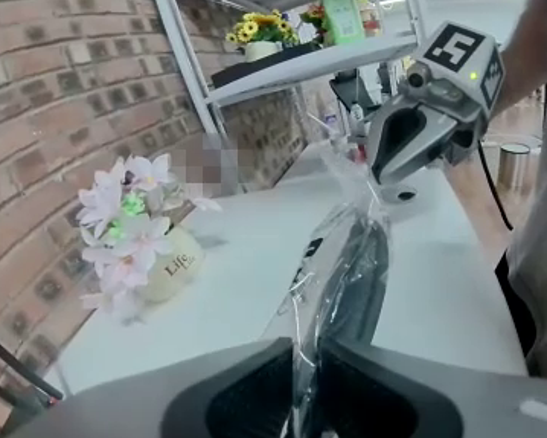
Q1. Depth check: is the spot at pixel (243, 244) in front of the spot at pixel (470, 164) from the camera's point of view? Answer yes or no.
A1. yes

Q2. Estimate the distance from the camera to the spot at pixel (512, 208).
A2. about 1094 mm

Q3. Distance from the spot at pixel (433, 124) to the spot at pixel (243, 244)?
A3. about 323 mm

